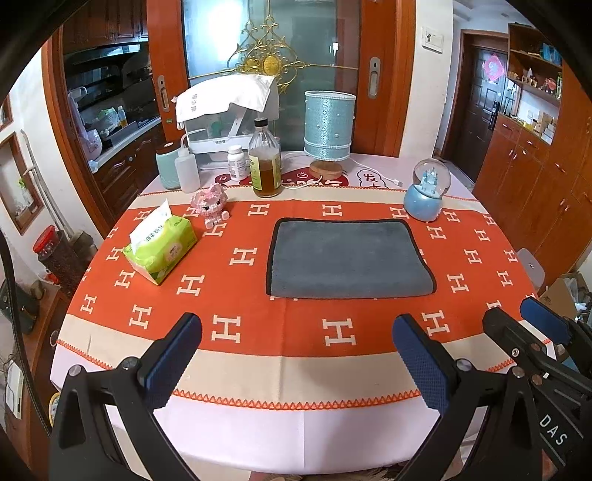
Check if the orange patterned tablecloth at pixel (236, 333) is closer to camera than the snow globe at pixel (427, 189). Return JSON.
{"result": true}
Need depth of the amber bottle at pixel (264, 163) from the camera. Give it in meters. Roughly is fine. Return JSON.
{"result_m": 0.49}
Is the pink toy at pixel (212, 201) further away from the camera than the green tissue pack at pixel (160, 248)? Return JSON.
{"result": true}
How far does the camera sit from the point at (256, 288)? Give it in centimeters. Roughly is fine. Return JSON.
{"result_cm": 38}
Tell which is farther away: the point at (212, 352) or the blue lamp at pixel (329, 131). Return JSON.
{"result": "blue lamp at pixel (329, 131)"}
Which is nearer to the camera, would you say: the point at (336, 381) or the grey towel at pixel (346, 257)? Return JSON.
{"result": "point at (336, 381)"}
